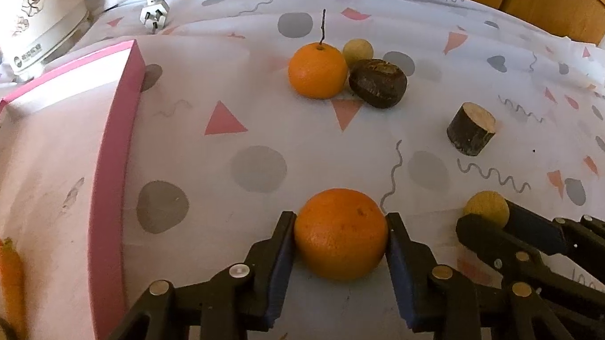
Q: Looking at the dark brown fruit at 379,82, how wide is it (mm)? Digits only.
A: 41
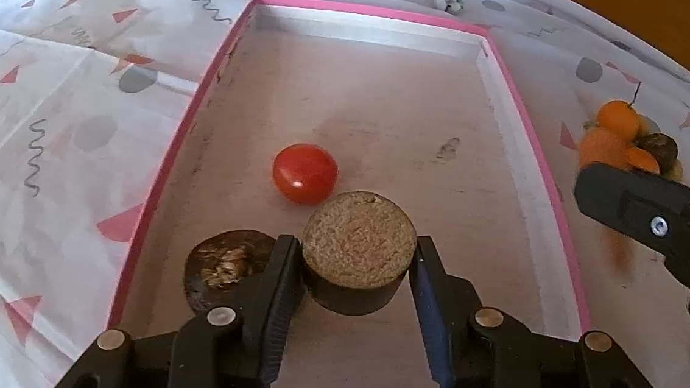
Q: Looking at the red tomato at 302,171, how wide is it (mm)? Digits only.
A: 30
